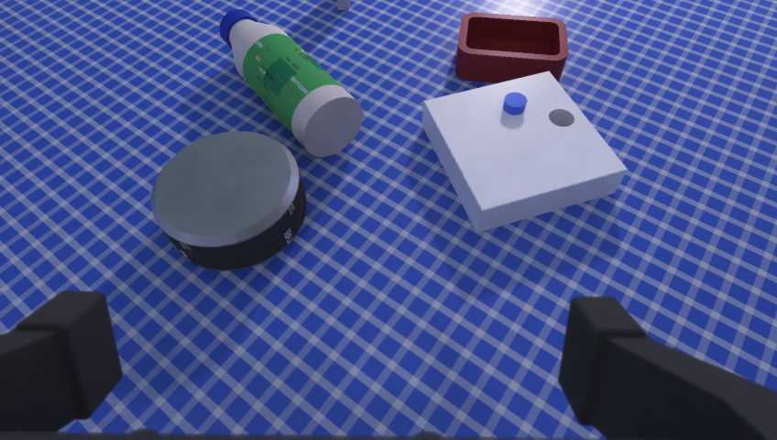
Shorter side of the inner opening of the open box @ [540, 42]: 4.1 centimetres
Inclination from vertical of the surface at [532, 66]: 0°
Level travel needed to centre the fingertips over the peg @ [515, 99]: 21.9 centimetres
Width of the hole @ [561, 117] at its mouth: 1.6 centimetres
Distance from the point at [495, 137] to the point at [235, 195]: 16.2 centimetres
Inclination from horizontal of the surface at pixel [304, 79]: 4°
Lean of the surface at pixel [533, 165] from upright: 90°
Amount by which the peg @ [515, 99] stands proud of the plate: 0.7 centimetres
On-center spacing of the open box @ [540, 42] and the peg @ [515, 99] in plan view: 7.8 centimetres
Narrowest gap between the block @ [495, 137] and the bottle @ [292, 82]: 4.2 centimetres
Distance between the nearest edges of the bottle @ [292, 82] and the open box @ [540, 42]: 9.5 centimetres
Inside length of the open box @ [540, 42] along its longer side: 6.9 centimetres
